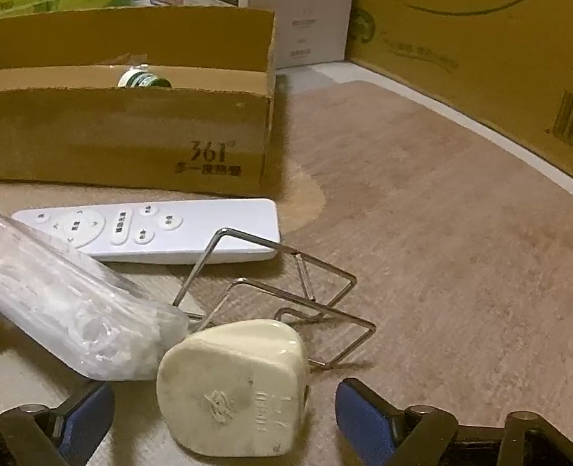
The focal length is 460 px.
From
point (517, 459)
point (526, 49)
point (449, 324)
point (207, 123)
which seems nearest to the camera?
point (517, 459)

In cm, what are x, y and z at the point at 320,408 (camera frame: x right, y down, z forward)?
(1.5, 6.9, 17.8)

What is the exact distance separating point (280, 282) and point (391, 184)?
4.83 inches

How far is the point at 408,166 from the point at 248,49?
19.5 cm

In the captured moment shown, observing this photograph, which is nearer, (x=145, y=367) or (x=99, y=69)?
(x=145, y=367)

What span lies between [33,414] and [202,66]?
15.87 inches

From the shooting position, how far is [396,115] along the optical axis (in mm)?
401

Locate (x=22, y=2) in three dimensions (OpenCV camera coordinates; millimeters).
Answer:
(-333, -315, 496)

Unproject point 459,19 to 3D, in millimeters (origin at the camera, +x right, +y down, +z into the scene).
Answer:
(168, -201, 391)

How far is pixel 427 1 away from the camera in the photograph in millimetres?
407

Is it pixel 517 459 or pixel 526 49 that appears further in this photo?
pixel 526 49

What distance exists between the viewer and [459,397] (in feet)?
0.615

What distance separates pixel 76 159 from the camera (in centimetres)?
25.7

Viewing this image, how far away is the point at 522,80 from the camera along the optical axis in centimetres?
37.1

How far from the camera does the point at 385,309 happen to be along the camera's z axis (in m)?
0.223

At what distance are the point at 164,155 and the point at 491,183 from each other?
0.775 ft

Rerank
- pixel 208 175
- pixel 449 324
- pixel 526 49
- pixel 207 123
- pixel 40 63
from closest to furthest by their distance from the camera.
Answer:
pixel 449 324
pixel 207 123
pixel 208 175
pixel 526 49
pixel 40 63

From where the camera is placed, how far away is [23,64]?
419 mm

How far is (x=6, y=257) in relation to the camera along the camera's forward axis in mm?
156

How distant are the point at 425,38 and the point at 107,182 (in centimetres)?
33.8

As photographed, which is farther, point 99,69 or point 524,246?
point 99,69

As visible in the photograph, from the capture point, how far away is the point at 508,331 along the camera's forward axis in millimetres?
219

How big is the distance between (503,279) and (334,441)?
14.4 cm
